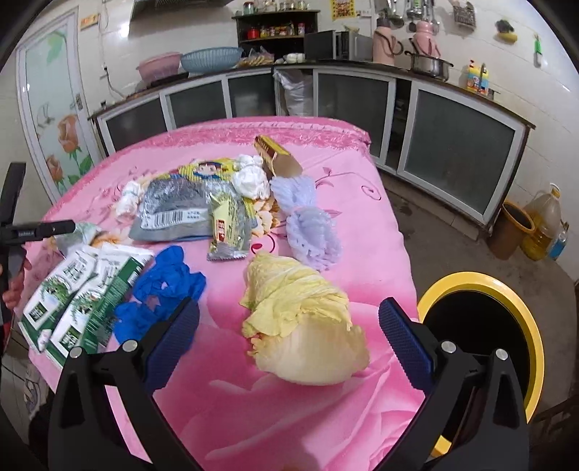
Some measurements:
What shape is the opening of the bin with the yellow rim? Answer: The opening of the bin is round.
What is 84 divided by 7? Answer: 84 divided by 7 is 12.
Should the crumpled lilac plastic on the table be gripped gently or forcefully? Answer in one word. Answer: Gently
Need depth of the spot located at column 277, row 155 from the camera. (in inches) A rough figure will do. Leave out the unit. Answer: 11
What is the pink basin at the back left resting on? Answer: The dark countertop
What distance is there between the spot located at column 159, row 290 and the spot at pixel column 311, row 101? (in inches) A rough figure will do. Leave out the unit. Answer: 67
